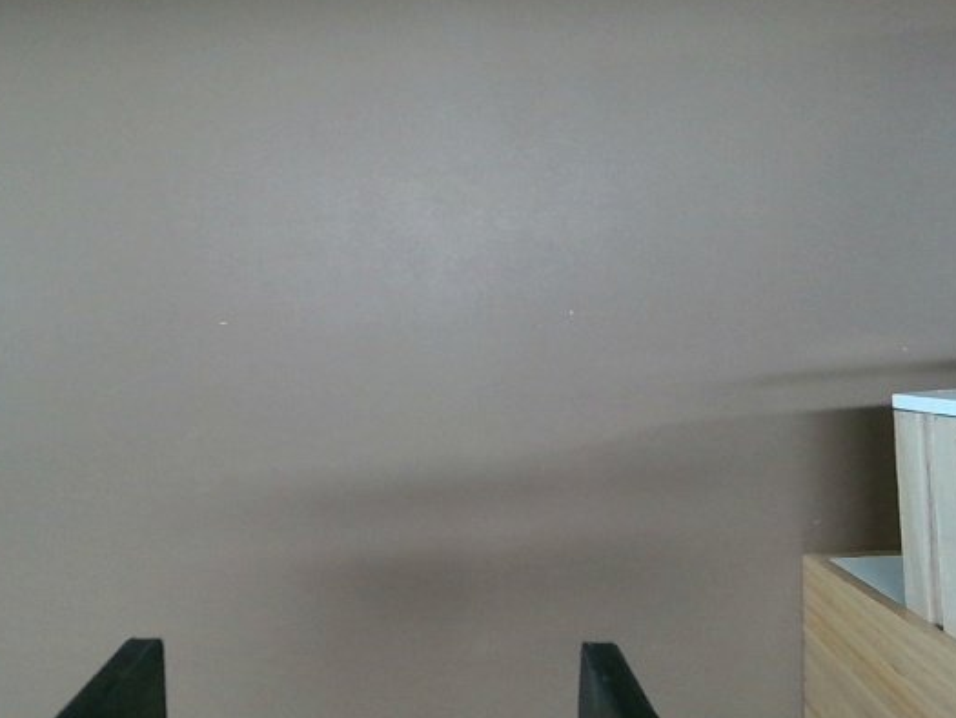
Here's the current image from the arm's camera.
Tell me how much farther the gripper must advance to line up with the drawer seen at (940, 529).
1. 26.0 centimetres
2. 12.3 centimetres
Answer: 1. 26.0 centimetres
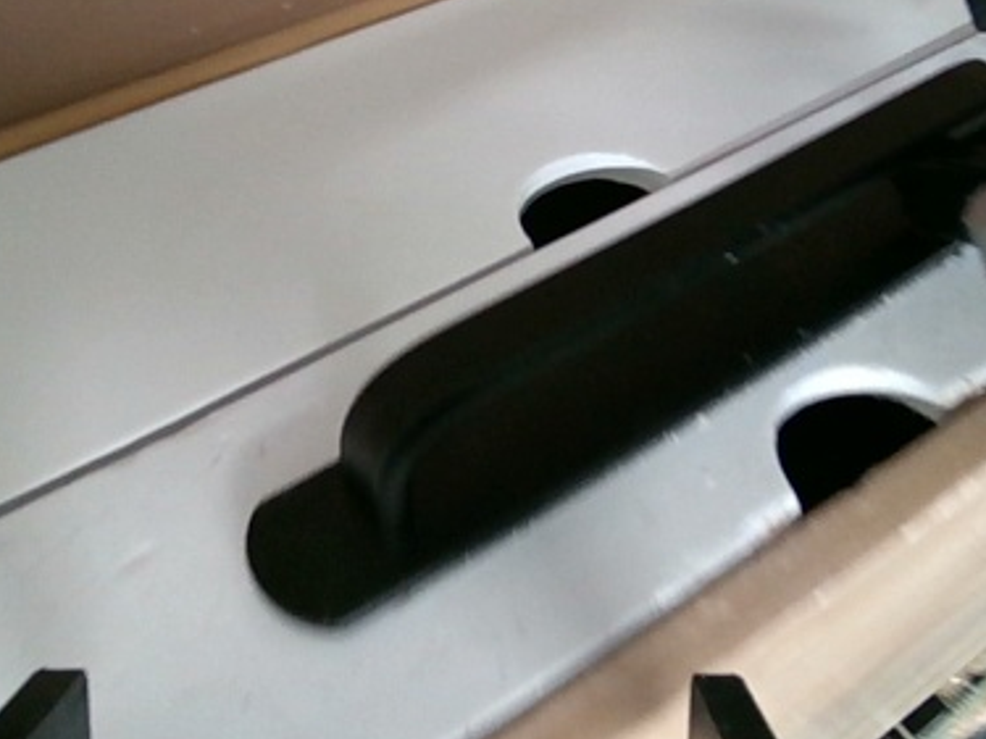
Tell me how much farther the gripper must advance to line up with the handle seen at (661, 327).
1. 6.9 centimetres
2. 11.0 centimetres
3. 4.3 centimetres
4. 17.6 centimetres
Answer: 3. 4.3 centimetres
